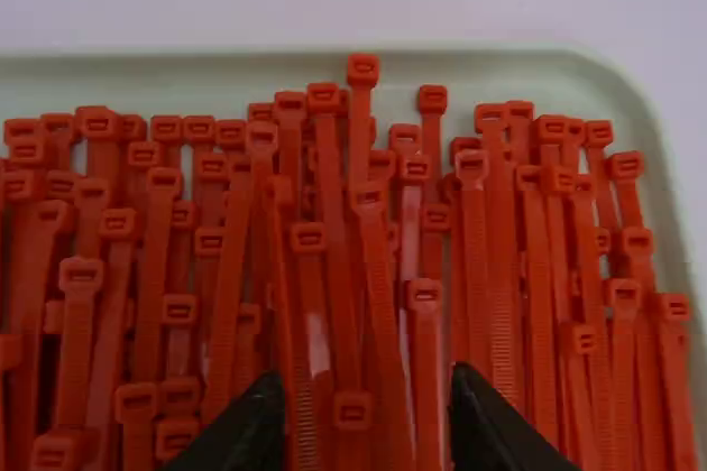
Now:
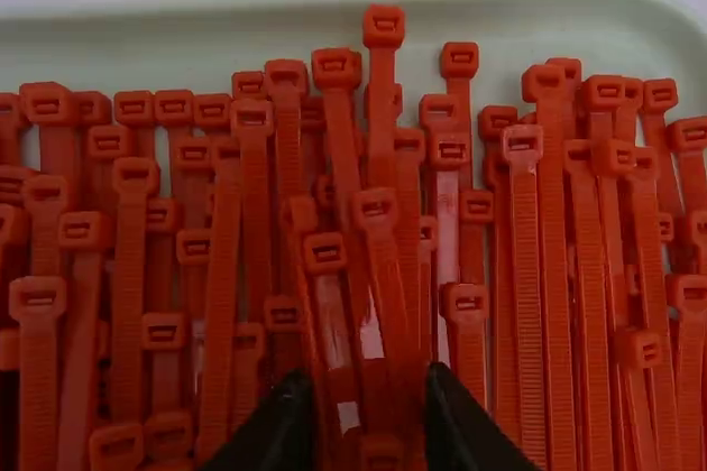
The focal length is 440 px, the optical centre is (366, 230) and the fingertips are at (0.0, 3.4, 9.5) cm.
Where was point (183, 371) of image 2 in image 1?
[194, 343]
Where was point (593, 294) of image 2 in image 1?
[540, 292]
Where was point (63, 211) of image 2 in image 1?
[105, 207]
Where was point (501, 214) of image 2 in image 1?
[456, 223]
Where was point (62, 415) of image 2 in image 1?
[93, 373]
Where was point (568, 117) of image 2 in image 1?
[522, 148]
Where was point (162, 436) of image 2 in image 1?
[174, 396]
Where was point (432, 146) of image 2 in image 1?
[400, 165]
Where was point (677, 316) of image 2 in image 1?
[612, 315]
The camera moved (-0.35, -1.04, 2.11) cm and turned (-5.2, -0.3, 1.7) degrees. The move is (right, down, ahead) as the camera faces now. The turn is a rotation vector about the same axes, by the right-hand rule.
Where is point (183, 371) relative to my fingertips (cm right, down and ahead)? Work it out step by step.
In image 1: (194, 343)
Lens distortion: small
With the camera's turn undone = (194, 343) rotated by (5.2, 0.3, -1.7) degrees = (203, 306)
Parallax in y = 306 - 371 = -65 px
Pixels from centre = 306 - 230 = 76 px
Depth = (focal length × move down - pixels from centre × move ahead) / parallax = (440 × (-1.04) - 76 × 2.11) / (-65) = (-457.6 - 160.36) / (-65) = -617.96 / (-65) = 9.5 cm
Right of the camera = (x - centre x) × depth / focal length = (183 - 366) × 9.5 / 440 = -4.0 cm
Down from the camera = (y - centre y) × depth / focal length = (371 - 230) × 9.5 / 440 = 3.0 cm
Offset = (right, down, depth) - fingertips = (-4.0, 3.0, 9.5) - (0.0, 3.4, 9.5) = (-4.0, -0.4, 0.0) cm
Between the fingers? maybe
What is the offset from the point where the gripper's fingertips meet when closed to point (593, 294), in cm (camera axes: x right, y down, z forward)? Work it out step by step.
In image 1: (540, 292)
Lens distortion: small
With the camera's turn undone = (540, 292) rotated by (5.2, 0.3, -1.7) degrees = (542, 247)
Parallax in x = 542 - 593 = -51 px
Pixels from centre = 542 - 366 = 176 px
Depth = (focal length × move right - pixels from centre × move ahead) / parallax = (440 × (-0.35) - 176 × 2.11) / (-51) = (-154 - 371.36) / (-51) = -525.36 / (-51) = 10.3 cm
Right of the camera = (x - centre x) × depth / focal length = (593 - 366) × 10.3 / 440 = 5.3 cm
Down from the camera = (y - centre y) × depth / focal length = (294 - 230) × 10.3 / 440 = 1.5 cm
Offset = (right, down, depth) - fingertips = (5.3, 1.5, 10.3) - (0.0, 3.4, 9.5) = (5.3, -1.9, 0.8) cm
Between the fingers? no
